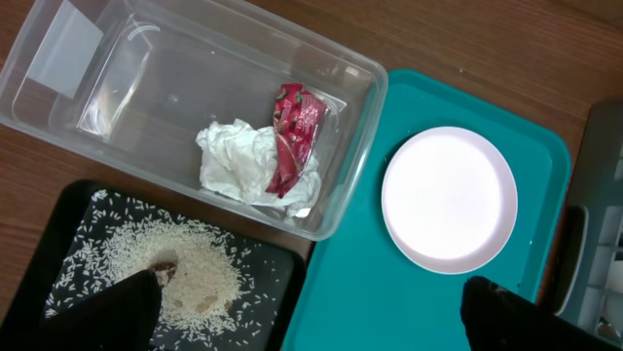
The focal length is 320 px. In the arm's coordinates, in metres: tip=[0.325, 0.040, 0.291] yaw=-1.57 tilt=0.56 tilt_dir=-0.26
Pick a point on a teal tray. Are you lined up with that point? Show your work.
Teal tray: at (377, 305)
Spot straight below the gripper: (275, 228)
Gap right in the image ≈ 0.132 m
Gap up in the image ≈ -0.102 m
Image right, in the arm's axes = (cos(yaw), sin(yaw)) = (cos(-1.57), sin(-1.57)) = (0.001, -1.000)
Image up, in the arm's axes = (-sin(yaw), cos(yaw)) = (1.000, 0.001)
Move = gap right × image right + gap up × image up = 0.132 × (0.001, -1.000) + (-0.102) × (1.000, 0.001) = (-0.102, -0.132) m
New position = tip + move = (0.325, 0.040) + (-0.102, -0.132) = (0.223, -0.092) m
Length of the move = √((-0.102)² + (-0.132)²) = 0.167 m
Lined up (within 0.02 m)? 0.167 ≥ 0.02, so no
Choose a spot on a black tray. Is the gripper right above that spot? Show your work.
Black tray: at (74, 208)
Spot straight below the gripper: (275, 228)
Gap right in the image ≈ -0.223 m
Gap up in the image ≈ 0.017 m
Image right, in the arm's axes = (cos(yaw), sin(yaw)) = (cos(-1.57), sin(-1.57)) = (0.001, -1.000)
Image up, in the arm's axes = (-sin(yaw), cos(yaw)) = (1.000, 0.001)
Move = gap right × image right + gap up × image up = -0.223 × (0.001, -1.000) + 0.017 × (1.000, 0.001) = (0.017, 0.223) m
New position = tip + move = (0.325, 0.040) + (0.017, 0.223) = (0.342, 0.263) m
Length of the move = √(0.017² + 0.223²) = 0.224 m
Lined up (within 0.02 m)? 0.224 ≥ 0.02, so no
